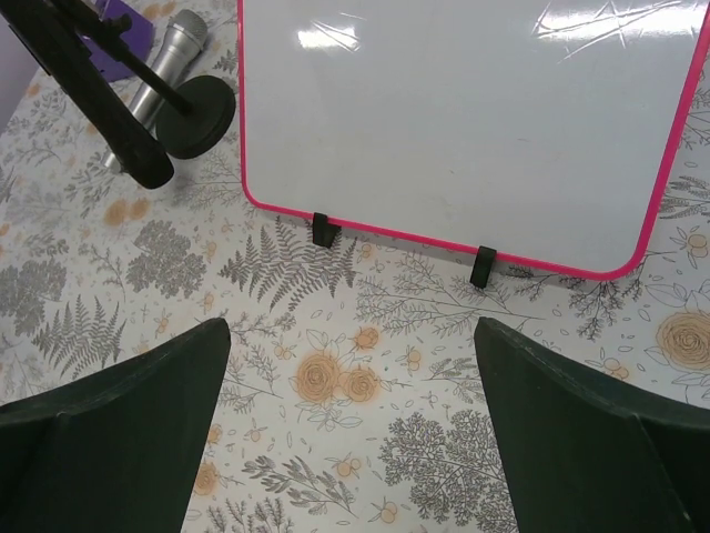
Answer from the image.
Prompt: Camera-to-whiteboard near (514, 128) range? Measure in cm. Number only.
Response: 29.7

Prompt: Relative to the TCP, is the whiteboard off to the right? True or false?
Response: true

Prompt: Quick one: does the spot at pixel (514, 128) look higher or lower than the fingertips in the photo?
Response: higher

